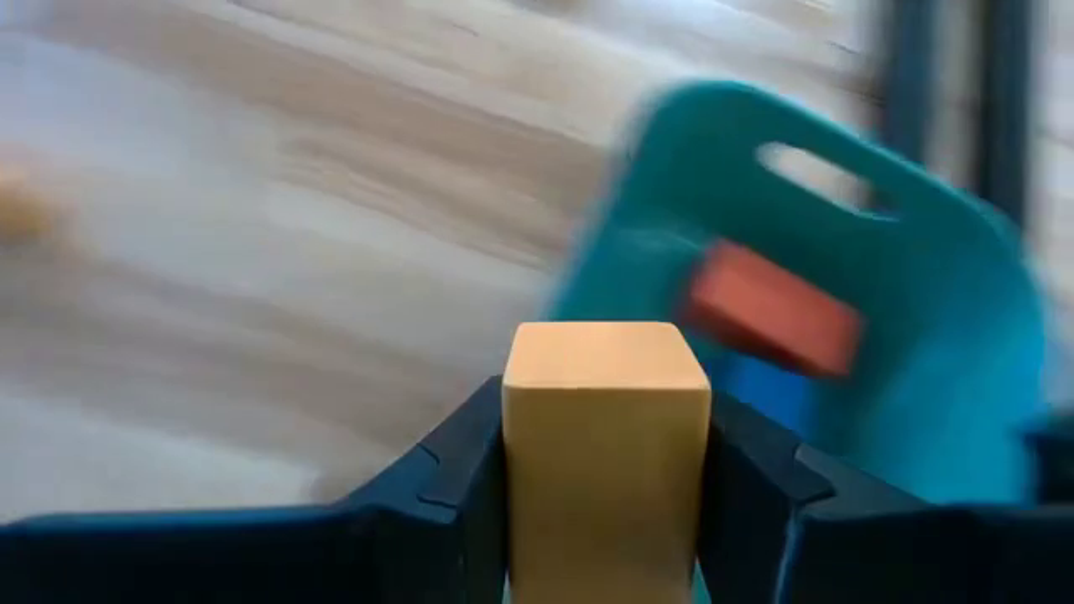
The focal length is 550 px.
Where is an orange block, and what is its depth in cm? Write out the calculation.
Position in the image: (606, 453)
Edge pixels: (507, 463), (703, 463)
Size in the image = 703 − 507 = 196 px
Actual size ≈ 2.8 cm
Depth = focal length × actual size ÷ size in the image = 550 × 2.8 ÷ 196 = 7.9 cm
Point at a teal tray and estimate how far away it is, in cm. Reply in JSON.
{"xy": [923, 319], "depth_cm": 20.0}
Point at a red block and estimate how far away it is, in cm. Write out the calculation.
Position in the image: (771, 311)
Edge pixels: (694, 275), (855, 355)
Size in the image = √((855 − 694)² + (355 − 275)²) = 180 px
Actual size ≈ 7.2 cm
Depth = focal length × actual size ÷ size in the image = 550 × 7.2 ÷ 180 = 22.0 cm
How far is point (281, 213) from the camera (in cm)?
21.9
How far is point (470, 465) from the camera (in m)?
0.069
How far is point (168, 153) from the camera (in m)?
0.217
